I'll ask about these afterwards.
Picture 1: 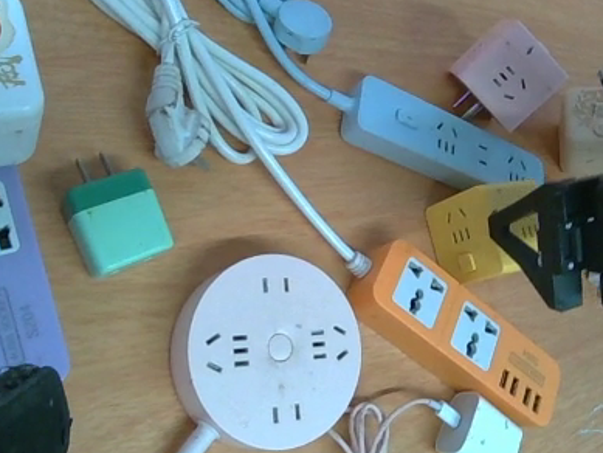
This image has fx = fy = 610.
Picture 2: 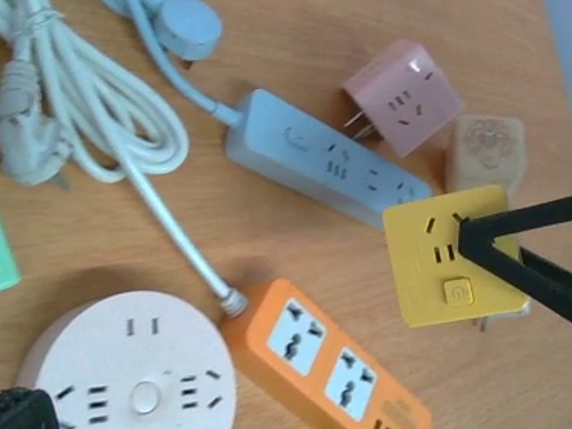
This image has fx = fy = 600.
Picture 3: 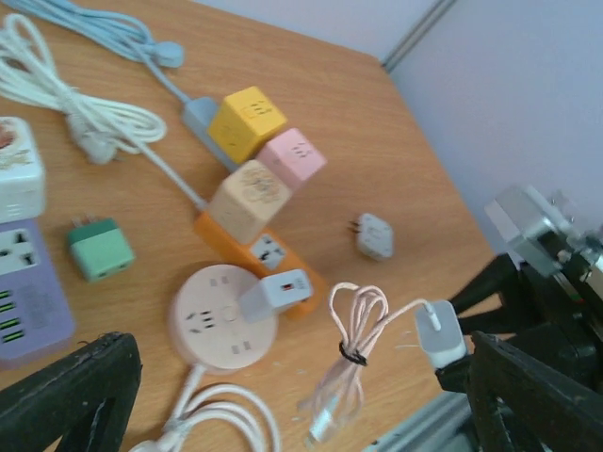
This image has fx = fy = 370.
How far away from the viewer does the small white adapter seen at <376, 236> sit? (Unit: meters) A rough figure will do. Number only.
0.54
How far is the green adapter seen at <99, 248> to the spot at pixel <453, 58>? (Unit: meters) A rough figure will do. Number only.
0.84
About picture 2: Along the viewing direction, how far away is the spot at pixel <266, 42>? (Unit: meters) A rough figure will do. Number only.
0.43
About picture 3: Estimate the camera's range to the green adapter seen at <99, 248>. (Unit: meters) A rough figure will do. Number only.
0.31
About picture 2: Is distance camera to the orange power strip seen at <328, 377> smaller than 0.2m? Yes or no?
No
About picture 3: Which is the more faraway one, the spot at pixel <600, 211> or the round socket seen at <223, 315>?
spot at pixel <600, 211>
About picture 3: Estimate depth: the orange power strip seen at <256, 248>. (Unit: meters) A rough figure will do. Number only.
0.40
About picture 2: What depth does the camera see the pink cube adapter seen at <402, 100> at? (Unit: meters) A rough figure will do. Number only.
0.42
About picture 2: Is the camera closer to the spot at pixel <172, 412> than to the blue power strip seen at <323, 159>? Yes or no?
Yes
